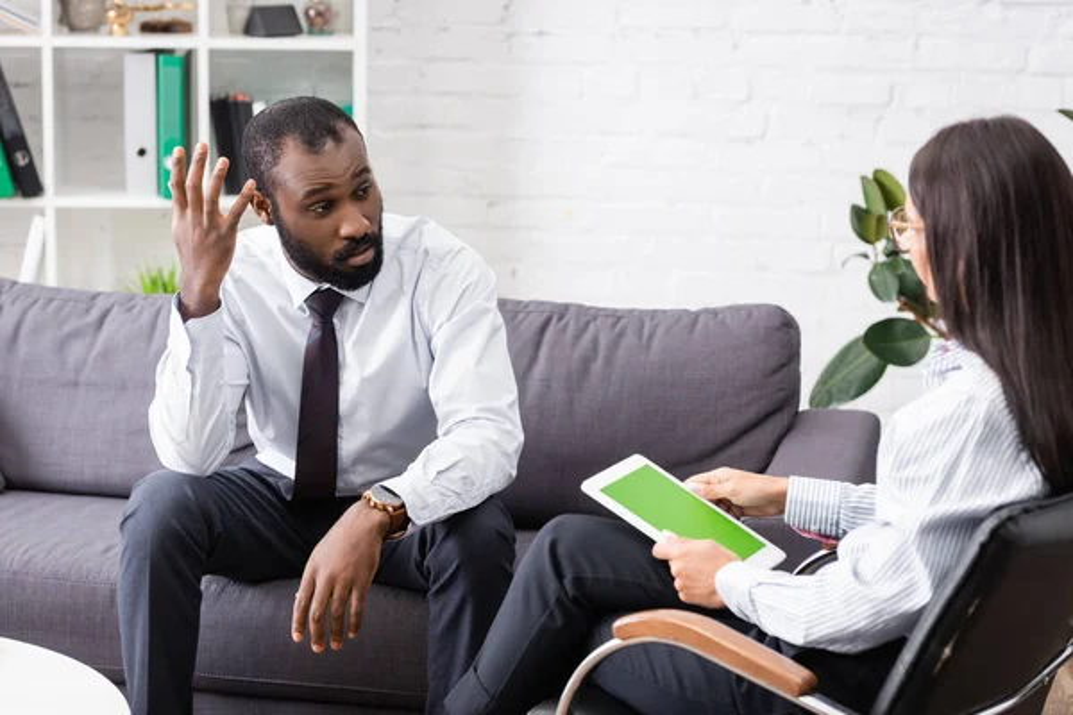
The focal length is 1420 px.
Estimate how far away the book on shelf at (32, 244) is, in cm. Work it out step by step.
Endpoints: (42, 213), (26, 283)
Physical span ≈ 17.5 cm
Apparent span = sqrt((42 - 26)^2 + (283 - 213)^2) = 72 px
Distance from the camera = focal length * physical span / apparent span = 1420 * 17.5 / 72 = 345.1 cm
